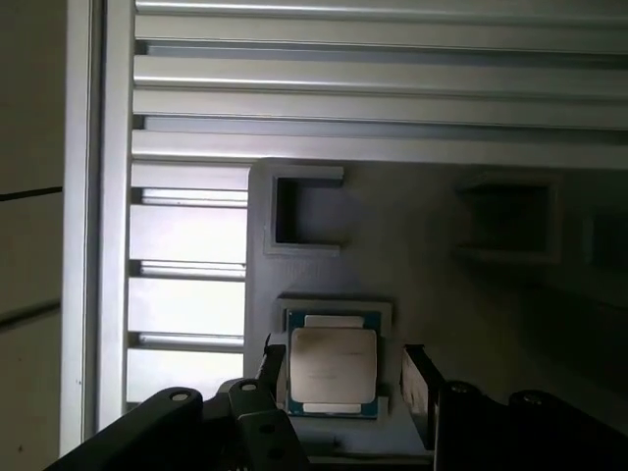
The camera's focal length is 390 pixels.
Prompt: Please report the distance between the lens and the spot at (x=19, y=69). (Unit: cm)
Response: 103.2 centimeters

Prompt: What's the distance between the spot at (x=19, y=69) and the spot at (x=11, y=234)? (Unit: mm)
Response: 444 millimeters

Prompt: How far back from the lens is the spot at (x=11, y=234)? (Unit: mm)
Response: 1043 millimeters

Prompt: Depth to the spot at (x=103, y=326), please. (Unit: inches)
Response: 8.4 inches

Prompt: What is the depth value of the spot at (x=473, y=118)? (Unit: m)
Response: 0.206 meters

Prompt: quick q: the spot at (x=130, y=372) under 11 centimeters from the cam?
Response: no

